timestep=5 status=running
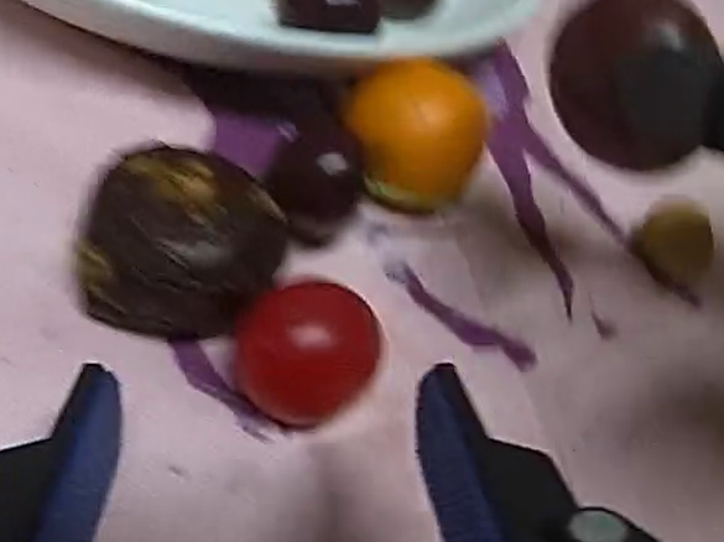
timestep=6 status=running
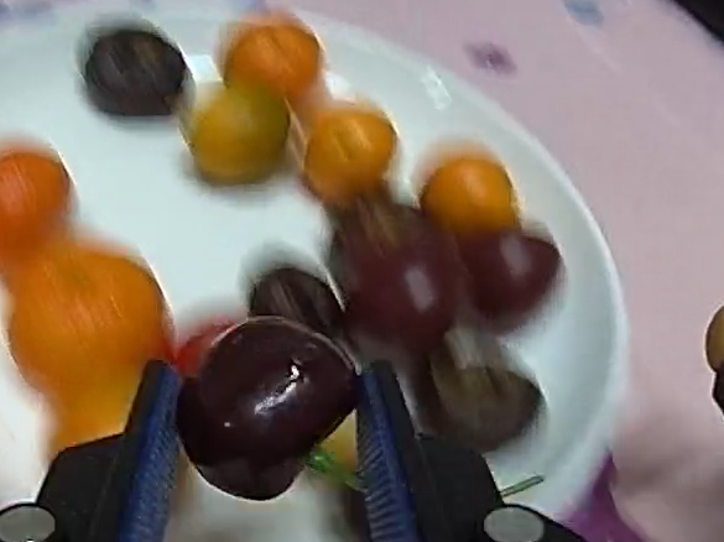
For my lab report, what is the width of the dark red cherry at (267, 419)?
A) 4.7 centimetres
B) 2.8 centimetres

B) 2.8 centimetres

